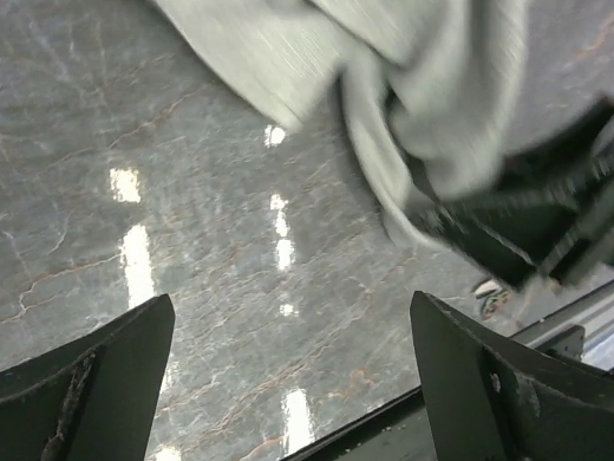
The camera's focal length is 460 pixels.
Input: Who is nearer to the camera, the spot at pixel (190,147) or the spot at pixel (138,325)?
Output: The spot at pixel (138,325)
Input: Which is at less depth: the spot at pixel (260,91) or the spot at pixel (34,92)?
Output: The spot at pixel (34,92)
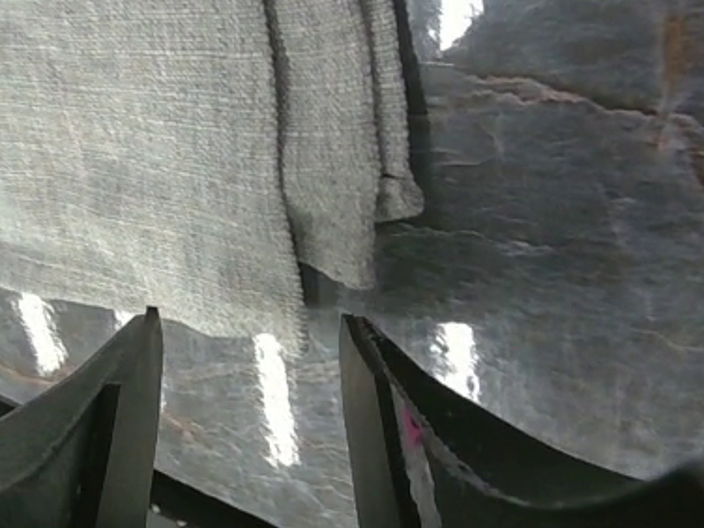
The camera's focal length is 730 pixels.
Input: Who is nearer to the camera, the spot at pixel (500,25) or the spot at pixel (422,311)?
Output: The spot at pixel (500,25)
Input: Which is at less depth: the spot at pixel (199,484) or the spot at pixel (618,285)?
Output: The spot at pixel (618,285)
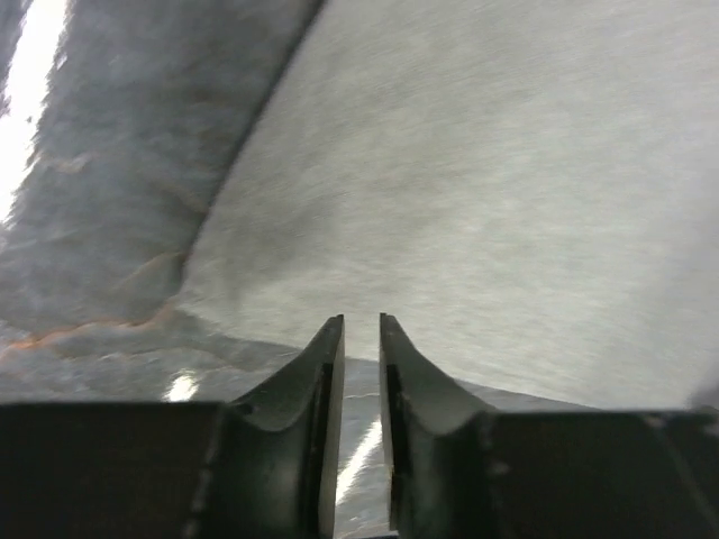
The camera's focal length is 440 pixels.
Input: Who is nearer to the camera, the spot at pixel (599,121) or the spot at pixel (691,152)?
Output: The spot at pixel (599,121)
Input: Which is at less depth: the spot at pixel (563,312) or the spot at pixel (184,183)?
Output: The spot at pixel (184,183)
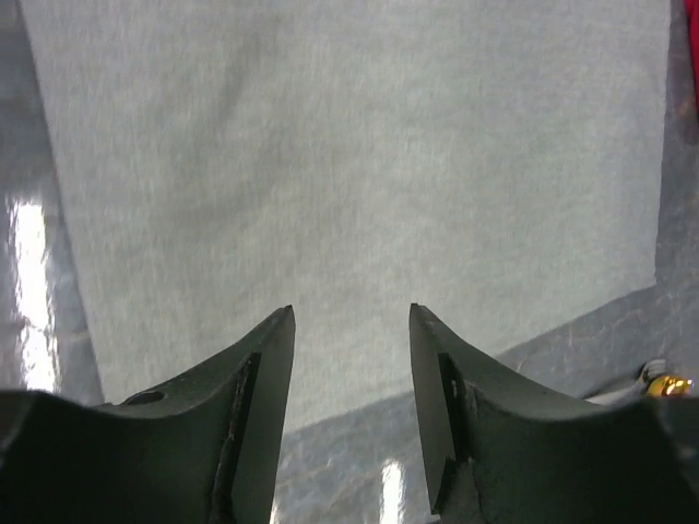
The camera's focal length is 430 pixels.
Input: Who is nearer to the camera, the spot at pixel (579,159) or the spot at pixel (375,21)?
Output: The spot at pixel (375,21)
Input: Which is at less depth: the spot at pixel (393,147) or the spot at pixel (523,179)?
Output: The spot at pixel (393,147)
